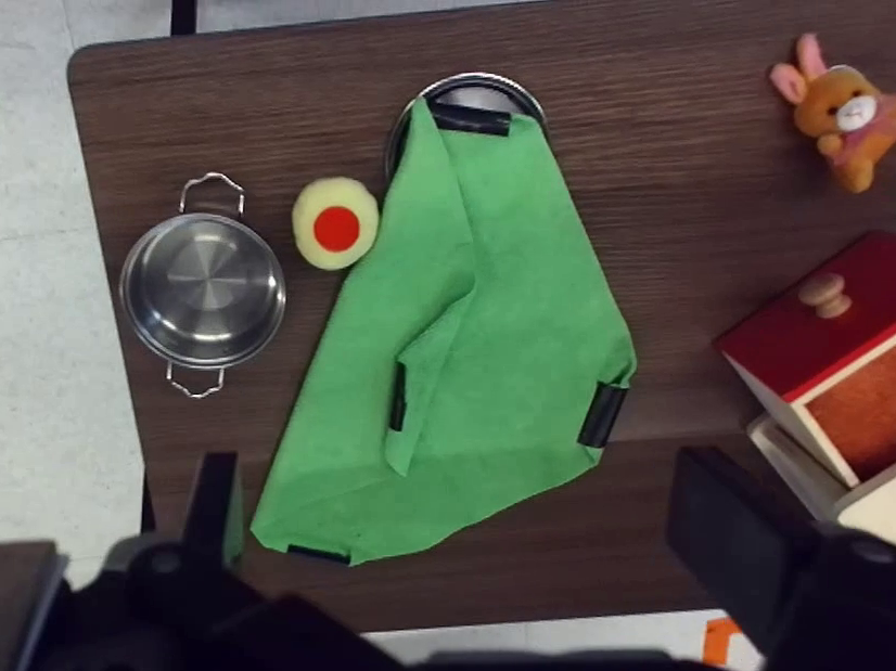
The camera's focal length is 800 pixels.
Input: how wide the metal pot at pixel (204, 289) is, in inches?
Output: 4.0 inches
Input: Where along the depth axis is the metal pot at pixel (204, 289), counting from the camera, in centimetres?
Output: 52.1 centimetres
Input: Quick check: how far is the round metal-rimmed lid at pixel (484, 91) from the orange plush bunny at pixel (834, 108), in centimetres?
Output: 20.1 centimetres
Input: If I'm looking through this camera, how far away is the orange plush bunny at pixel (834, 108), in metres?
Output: 0.461 metres
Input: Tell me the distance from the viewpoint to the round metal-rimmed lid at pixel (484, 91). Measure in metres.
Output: 0.479 metres
